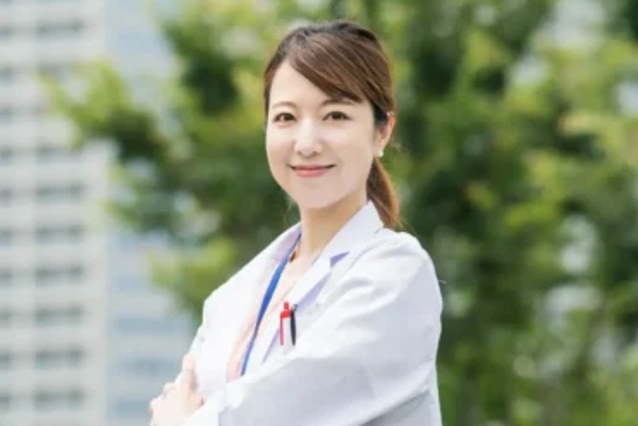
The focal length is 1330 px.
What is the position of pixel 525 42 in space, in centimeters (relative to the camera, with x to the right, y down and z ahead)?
(183, -152, 1187)

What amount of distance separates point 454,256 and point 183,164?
8.41 feet

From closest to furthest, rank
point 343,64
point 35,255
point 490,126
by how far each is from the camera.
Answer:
point 343,64
point 490,126
point 35,255

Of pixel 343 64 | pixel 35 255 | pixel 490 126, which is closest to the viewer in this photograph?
pixel 343 64

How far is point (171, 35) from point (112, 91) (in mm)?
741

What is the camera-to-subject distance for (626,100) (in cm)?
1155

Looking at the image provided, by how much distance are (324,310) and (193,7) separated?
10039 mm

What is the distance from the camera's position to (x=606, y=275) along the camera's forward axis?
11255 mm

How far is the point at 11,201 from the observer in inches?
2821

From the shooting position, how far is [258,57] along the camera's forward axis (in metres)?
11.5

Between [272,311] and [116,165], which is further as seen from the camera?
[116,165]

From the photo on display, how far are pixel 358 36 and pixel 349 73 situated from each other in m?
0.09

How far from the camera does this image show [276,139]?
215 cm

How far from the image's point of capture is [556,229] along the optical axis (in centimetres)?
1159

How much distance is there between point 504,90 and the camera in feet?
38.4

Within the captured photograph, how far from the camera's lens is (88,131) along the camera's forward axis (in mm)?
12188

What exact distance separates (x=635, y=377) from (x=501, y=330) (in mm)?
1814

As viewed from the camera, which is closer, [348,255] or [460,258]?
[348,255]

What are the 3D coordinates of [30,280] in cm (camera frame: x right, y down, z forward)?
(-1547, 363, 7061)

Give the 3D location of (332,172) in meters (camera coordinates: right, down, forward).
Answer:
(0.02, -0.07, 2.15)

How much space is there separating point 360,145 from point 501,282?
9.67 m

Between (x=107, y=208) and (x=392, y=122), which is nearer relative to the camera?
(x=392, y=122)

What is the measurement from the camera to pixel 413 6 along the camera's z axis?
1100 cm
